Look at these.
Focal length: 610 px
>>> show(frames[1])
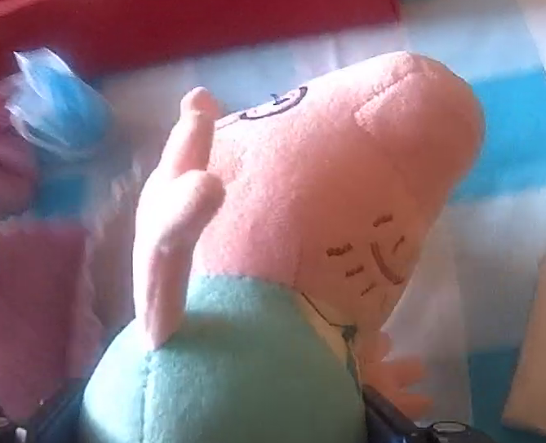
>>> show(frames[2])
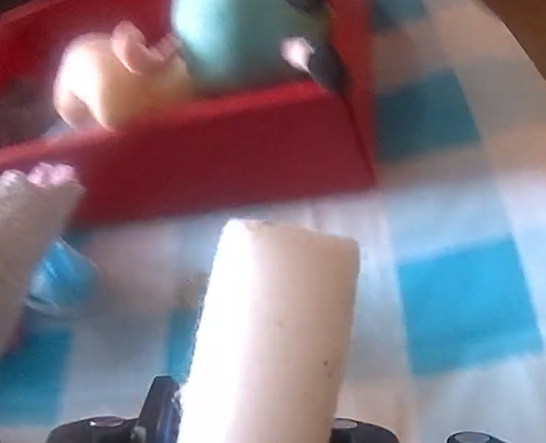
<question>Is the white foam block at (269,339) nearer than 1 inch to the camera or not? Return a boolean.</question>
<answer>false</answer>
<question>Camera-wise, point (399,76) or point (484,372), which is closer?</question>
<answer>Looks like point (484,372).</answer>
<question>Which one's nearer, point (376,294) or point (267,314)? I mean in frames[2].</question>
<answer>The closer one is point (267,314).</answer>
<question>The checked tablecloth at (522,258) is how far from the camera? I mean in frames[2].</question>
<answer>Looks like 9.3 inches.</answer>
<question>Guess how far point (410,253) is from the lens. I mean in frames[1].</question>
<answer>4.9 inches from the camera.</answer>
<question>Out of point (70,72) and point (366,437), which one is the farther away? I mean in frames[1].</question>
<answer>Probably point (70,72).</answer>
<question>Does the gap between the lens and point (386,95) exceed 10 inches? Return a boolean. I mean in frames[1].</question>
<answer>false</answer>
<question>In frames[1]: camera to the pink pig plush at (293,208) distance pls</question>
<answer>I'd say 4.6 inches.</answer>
